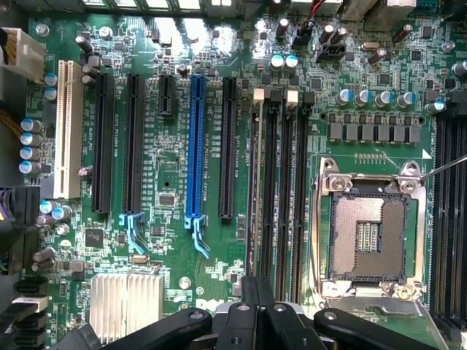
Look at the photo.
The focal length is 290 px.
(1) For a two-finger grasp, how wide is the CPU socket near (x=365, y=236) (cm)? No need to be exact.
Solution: 5 cm
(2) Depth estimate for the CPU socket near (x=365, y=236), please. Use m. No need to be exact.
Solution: 0.19 m
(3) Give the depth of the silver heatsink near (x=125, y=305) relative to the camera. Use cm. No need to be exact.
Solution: 19 cm
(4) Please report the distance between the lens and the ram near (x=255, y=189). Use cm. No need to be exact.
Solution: 19 cm
